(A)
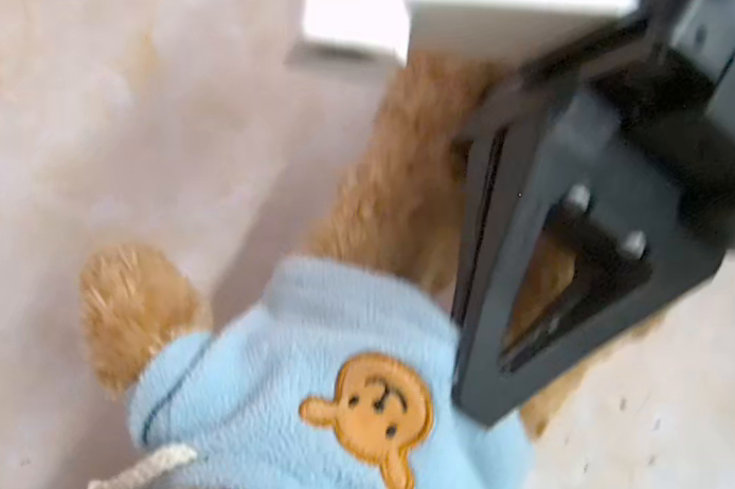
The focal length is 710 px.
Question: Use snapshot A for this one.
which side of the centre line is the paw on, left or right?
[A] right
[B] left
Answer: [B] left

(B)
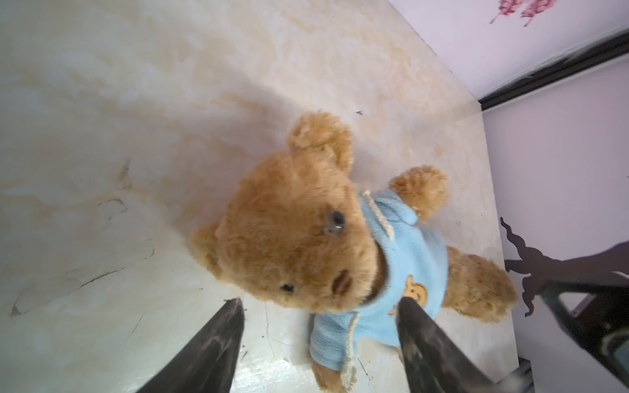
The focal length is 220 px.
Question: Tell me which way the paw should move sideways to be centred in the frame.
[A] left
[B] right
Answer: [A] left

